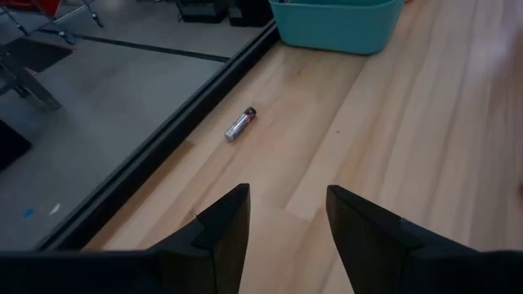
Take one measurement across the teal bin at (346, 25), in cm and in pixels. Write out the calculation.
Physical span ≈ 13.6 cm
Edges: (278, 27), (394, 27)
Span in pixels = 394 − 278 = 116 px
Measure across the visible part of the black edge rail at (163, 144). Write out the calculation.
Physical span ≈ 2.5 cm
Edges: (153, 133), (171, 152)
Span in pixels = √((171 − 153)² + (152 − 133)²) = 26 px
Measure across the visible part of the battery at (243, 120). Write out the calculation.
Physical span ≈ 4.3 cm
Edges: (226, 139), (254, 109)
Span in pixels = √((254 − 226)² + (139 − 109)²) = 41 px
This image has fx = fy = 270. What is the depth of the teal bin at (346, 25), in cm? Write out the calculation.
Distance = focal length × physical span / span in pixels = 270 × 13.6 / 116 = 31.7 cm
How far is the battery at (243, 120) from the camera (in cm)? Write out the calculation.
Distance = focal length × physical span / span in pixels = 270 × 4.3 / 41 = 28.3 cm
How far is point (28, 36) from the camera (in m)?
3.287
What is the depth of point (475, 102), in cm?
23.3
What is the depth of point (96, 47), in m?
2.715
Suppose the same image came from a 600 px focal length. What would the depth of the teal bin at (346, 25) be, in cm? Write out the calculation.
Distance = focal length × physical span / span in pixels = 600 × 13.6 / 116 = 70.3 cm
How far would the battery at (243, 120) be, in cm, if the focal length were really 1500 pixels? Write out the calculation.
Distance = focal length × physical span / span in pixels = 1500 × 4.3 / 41 = 157.3 cm
